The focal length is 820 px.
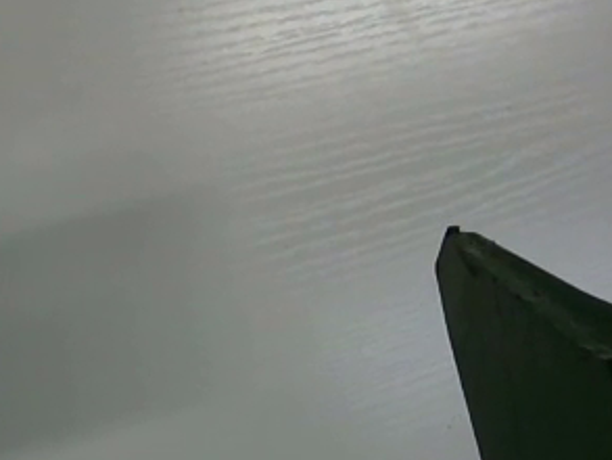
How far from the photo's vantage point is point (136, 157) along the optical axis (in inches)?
10.18

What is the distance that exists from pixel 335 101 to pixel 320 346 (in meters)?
0.08

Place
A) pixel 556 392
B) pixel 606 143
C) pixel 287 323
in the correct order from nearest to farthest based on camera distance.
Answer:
pixel 556 392 → pixel 287 323 → pixel 606 143

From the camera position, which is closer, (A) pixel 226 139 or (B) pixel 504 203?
(A) pixel 226 139

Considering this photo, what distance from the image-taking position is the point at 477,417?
0.448ft

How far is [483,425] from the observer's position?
0.440 ft

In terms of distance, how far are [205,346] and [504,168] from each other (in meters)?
0.12

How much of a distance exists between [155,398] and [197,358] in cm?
1.9

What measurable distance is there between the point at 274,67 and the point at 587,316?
17.9 cm

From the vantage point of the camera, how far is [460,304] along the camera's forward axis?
5.67 inches

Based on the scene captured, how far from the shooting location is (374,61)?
0.899 ft

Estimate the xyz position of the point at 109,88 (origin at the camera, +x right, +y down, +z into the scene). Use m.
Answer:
(-0.062, -0.045, 0.252)

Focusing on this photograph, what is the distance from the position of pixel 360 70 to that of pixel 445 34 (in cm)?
3.3

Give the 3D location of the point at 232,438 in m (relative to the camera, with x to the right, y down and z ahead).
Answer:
(-0.025, 0.070, 0.284)

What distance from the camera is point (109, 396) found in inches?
10.63

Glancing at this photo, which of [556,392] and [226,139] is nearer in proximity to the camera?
[556,392]

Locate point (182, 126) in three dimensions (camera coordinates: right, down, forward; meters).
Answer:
(-0.040, -0.033, 0.261)

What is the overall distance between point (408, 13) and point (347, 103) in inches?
1.45

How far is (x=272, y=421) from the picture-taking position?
11.29 inches

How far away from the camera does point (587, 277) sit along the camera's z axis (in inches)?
12.21

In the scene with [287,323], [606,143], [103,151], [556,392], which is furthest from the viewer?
[606,143]

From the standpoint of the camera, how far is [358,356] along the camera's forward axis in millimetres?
291
